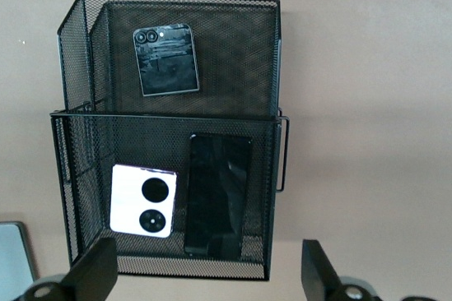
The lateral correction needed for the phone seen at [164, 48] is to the left.
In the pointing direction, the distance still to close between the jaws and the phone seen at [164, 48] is 24.4cm.
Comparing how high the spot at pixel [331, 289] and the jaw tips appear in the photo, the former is lower.
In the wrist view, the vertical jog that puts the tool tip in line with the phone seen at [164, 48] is 13.6cm up.
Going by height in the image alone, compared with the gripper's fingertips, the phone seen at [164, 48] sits higher.
